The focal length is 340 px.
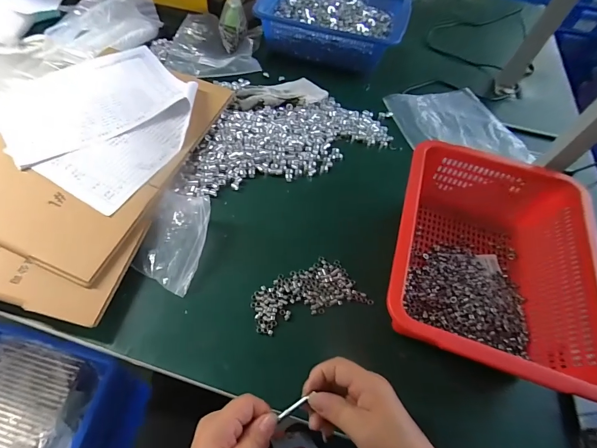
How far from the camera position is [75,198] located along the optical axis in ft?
1.506

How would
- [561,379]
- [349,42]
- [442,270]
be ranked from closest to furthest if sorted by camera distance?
1. [561,379]
2. [442,270]
3. [349,42]

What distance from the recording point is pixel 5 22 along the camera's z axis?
689 millimetres

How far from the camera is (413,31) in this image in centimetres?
94.4

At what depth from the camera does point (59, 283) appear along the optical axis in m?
0.401

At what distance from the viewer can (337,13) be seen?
80.6cm

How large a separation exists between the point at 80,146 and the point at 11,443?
1.919ft

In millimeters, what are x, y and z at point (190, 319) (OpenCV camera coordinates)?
(-142, 124, 435)

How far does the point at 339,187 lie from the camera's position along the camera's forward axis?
610mm

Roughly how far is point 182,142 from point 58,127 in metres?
0.204

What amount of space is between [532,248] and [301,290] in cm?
34.6

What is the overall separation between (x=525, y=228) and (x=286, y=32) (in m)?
0.603

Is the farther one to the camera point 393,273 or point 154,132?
point 154,132

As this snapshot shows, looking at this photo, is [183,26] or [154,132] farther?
[183,26]

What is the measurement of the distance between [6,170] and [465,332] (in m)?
0.659

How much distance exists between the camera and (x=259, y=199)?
56.5cm

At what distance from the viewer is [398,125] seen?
0.718 metres

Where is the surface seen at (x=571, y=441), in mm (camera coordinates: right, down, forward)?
(294, 237, 412)

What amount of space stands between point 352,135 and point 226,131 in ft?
0.801

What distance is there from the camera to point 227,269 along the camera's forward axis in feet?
1.571

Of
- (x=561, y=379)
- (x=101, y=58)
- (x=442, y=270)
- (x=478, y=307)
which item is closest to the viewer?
(x=561, y=379)

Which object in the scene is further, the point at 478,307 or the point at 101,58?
the point at 101,58

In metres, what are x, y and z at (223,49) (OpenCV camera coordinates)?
(-0.179, -0.410, 0.794)
